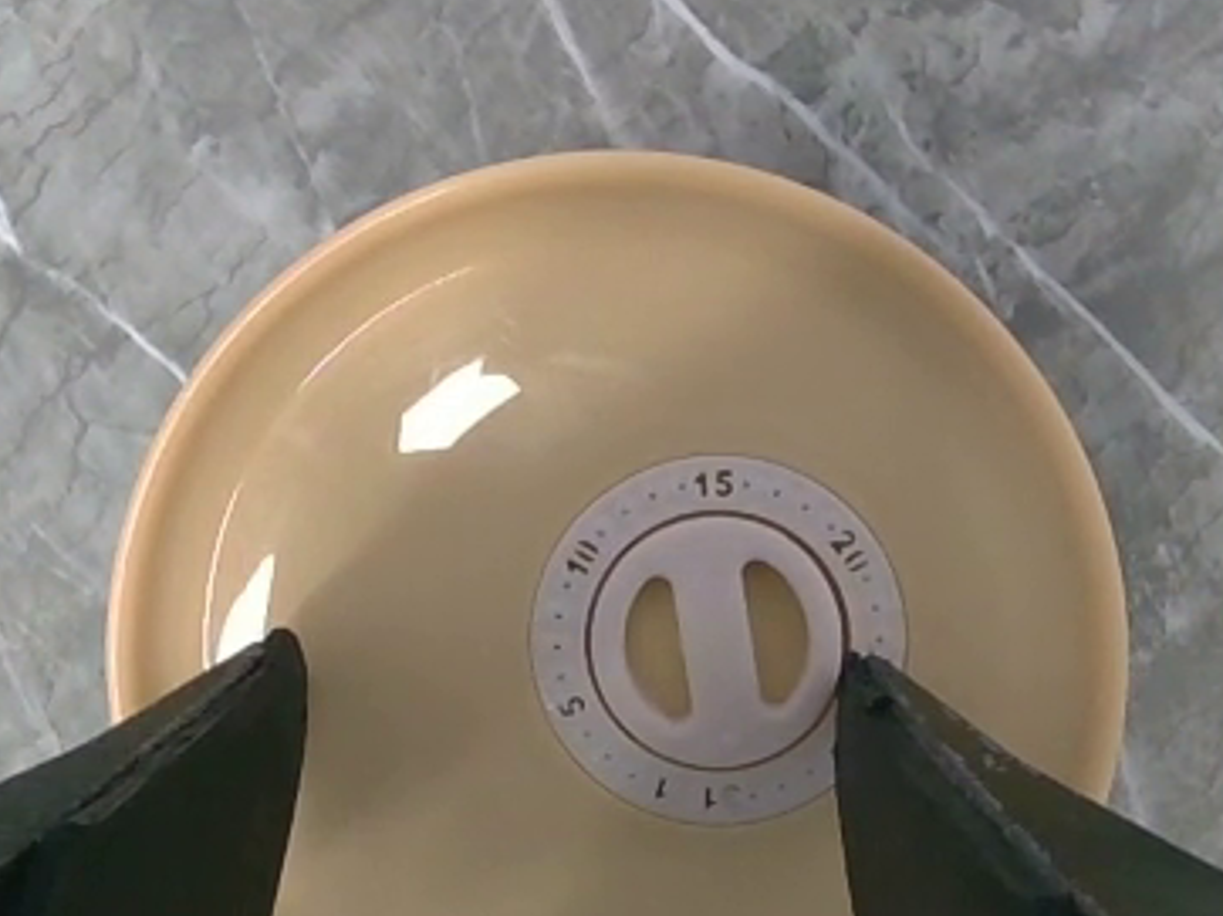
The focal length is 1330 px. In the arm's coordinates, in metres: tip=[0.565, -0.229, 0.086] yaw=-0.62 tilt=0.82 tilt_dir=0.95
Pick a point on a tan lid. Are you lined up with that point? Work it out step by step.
Tan lid: pixel (599, 437)
Spot straight below the gripper: (568, 677)
Gap right in the image ≈ 0.004 m
Gap up in the image ≈ 0.027 m
Image right, in the arm's axes = (cos(yaw), sin(yaw)) = (cos(-0.62), sin(-0.62)) = (0.814, -0.581)
Image up, in the arm's axes = (-sin(yaw), cos(yaw)) = (0.581, 0.814)
Move = gap right · image right + gap up · image up = 0.004 · (0.814, -0.581) + 0.027 · (0.581, 0.814) = (0.019, 0.020) m
Target = tip + move = (0.565, -0.229) + (0.019, 0.020) = (0.584, -0.209) m
Distance to move = √(0.019² + 0.020²) = 0.028 m
Lined up (within 0.02 m)? 0.028 ≥ 0.02, so no
